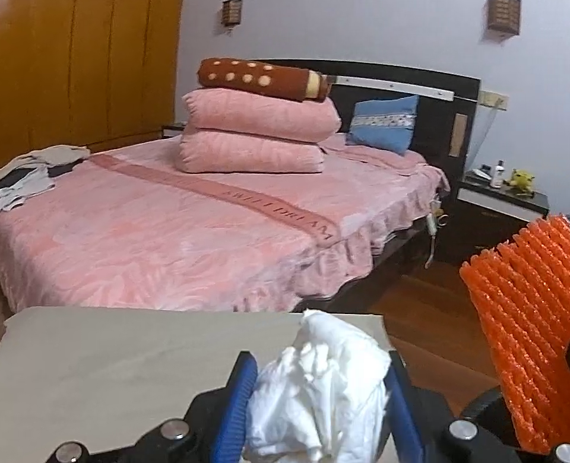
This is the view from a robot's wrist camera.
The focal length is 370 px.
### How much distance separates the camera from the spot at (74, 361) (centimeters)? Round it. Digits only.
40

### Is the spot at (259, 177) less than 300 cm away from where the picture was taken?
yes

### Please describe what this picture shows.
The picture shows a bedroom with a bed covered in pink bedding and folded items stacked on it, while a gripper in the foreground holds a crumpled white object above a plain pale surface, near a textured orange item.

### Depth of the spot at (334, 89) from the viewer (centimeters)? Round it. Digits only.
235

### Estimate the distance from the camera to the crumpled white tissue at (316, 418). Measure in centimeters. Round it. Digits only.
8

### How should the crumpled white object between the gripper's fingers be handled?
It should be held with a light, steady grip so that it is neither torn nor dropped.

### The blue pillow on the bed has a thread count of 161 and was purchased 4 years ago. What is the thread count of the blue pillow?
The thread count of the blue pillow is 161.

